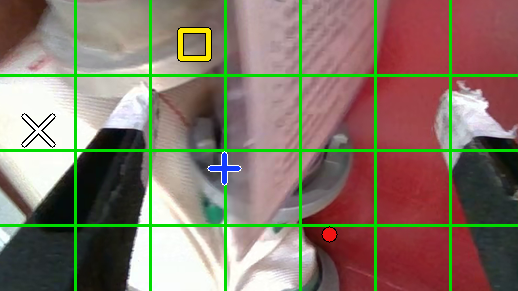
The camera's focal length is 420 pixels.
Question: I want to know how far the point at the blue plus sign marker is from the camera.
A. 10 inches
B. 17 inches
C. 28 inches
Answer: A. 10 inches

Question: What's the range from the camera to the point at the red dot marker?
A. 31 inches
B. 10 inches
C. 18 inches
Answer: C. 18 inches

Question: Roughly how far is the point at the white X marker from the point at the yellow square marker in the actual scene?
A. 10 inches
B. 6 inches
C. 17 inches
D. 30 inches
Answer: B. 6 inches

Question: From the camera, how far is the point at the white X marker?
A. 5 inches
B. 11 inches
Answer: B. 11 inches

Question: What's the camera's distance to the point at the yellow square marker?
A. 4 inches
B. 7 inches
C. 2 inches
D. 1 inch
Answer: B. 7 inches

